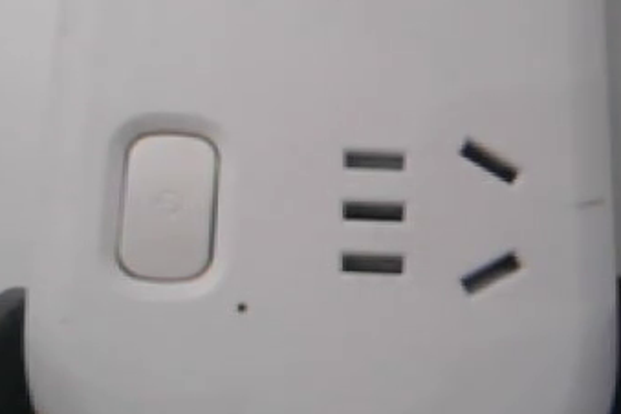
Query: If you listed the objects in the order a Hebrew reader scans a line, which comes first, the power strip or the switch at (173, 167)?
(a) the power strip
(b) the switch
Result: a
Query: If you stood in front of the camera facing into its lens, which hand would be on the side of the switch: left or right?
(a) right
(b) left
Result: a
